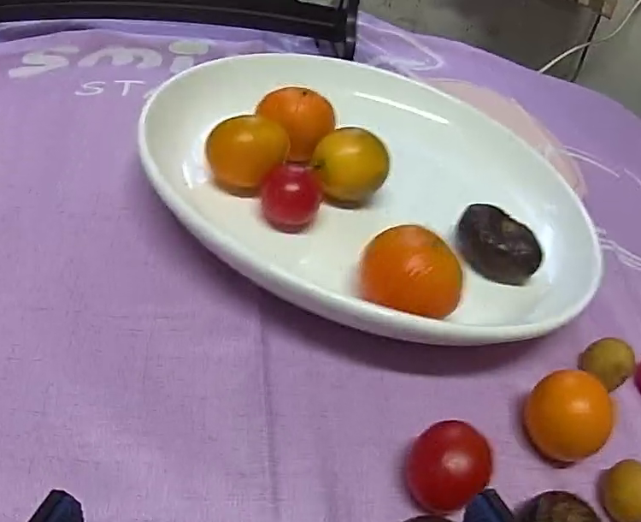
Input: Okay, how far behind point x=61, y=461 does point x=438, y=331 sit?
(A) 38 millimeters
(B) 64 millimeters
Output: A
Input: Work out how far point x=204, y=373 is from the camera's viewpoint.
(A) 185 millimeters
(B) 335 millimeters
(C) 56 millimeters
(D) 102 millimeters
Output: A
Input: I want to know how far point x=515, y=226 is from the camera.
(A) 120 millimeters
(B) 261 millimeters
(C) 55 millimeters
Output: B
